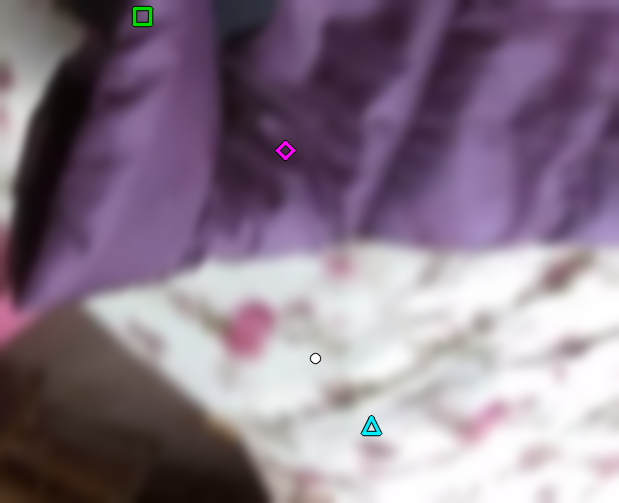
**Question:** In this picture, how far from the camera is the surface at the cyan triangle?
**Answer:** About 22.8 centimetres from the camera.

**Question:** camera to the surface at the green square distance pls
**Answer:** About 6.7 centimetres.

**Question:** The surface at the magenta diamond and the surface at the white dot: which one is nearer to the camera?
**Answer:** The surface at the magenta diamond is nearer.

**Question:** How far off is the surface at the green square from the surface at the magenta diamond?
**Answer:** Best guess: 6.1 centimetres.

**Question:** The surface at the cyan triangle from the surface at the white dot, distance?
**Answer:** That's roughly 5.2 centimetres.

